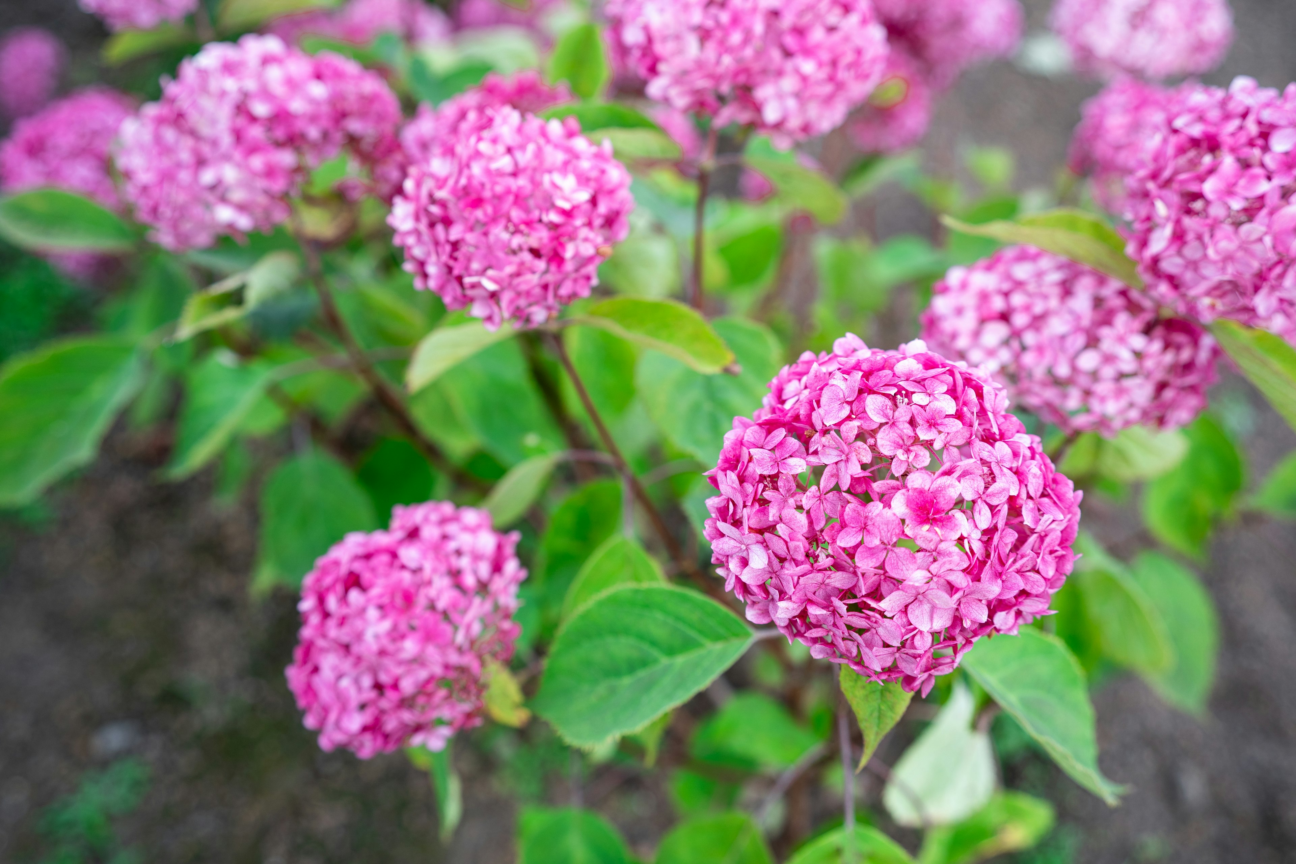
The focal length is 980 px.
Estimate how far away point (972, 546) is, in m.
0.25
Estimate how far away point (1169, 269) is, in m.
0.31
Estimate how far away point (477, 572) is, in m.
0.36
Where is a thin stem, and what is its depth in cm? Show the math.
Pixel: (630, 476)
Opposite edges: (552, 338), (710, 592)
Span in pixels = sqrt((710 - 552)^2 + (592 - 338)^2) = 299 px
Actual span: about 13.2 cm
Distance from the camera = focal length * actual span / span in pixels = 980 * 13.2 / 299 = 43.3 cm
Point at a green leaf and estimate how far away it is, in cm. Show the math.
Pixel: (634, 661)
Opposite edges: (535, 710), (730, 612)
Span in pixels = sqrt((730 - 535)^2 + (710 - 612)^2) = 218 px
Actual span: about 7.3 cm
Distance from the camera = focal length * actual span / span in pixels = 980 * 7.3 / 218 = 32.8 cm
